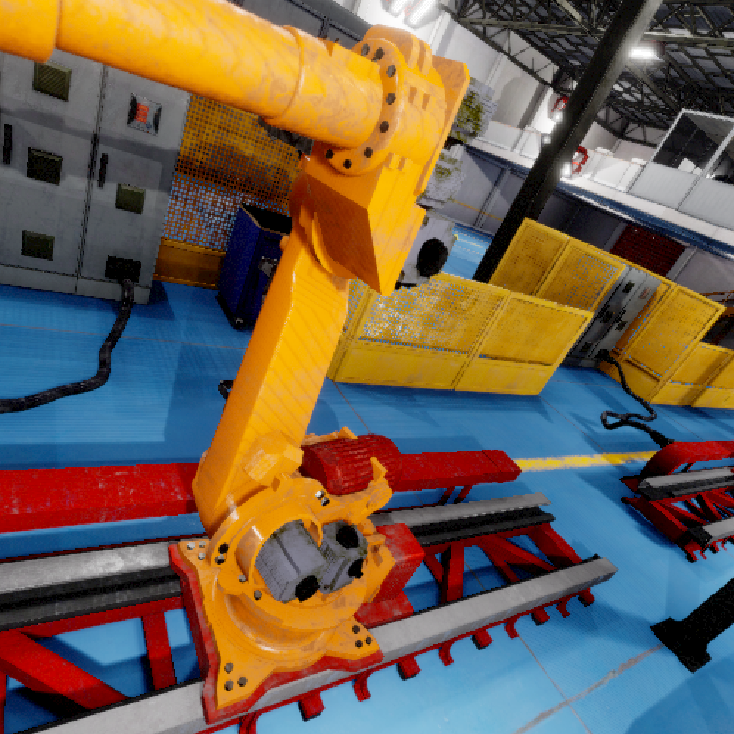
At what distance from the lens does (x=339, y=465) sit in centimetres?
203

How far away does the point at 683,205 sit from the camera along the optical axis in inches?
681

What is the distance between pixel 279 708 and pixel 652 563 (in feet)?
13.7

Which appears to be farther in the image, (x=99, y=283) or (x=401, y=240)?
(x=99, y=283)

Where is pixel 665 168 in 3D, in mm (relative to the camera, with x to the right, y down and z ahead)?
(10650, -7097, 17851)

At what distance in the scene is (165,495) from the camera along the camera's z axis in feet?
7.43

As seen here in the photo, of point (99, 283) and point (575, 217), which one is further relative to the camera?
point (575, 217)

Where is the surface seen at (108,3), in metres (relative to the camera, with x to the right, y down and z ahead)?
(-0.34, -0.47, 0.61)

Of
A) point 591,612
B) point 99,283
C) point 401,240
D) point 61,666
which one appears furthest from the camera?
point 99,283

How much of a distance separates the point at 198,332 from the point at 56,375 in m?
1.65

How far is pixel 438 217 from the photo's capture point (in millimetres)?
1265

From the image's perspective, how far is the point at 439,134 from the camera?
102 cm

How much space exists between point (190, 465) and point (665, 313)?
10.6 metres

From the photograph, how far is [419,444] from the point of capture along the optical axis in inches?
194

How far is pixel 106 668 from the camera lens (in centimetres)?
206

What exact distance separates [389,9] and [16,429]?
76.9 ft

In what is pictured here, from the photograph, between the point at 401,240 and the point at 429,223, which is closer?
the point at 401,240

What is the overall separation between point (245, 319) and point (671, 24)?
19.6 metres

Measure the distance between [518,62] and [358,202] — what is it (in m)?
29.3

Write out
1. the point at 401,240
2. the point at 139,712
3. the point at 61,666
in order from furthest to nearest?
the point at 61,666 → the point at 139,712 → the point at 401,240

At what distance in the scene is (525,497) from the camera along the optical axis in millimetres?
4128

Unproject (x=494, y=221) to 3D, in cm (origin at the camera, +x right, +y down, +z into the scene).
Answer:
(789, -908, 3044)

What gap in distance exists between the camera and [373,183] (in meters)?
1.01
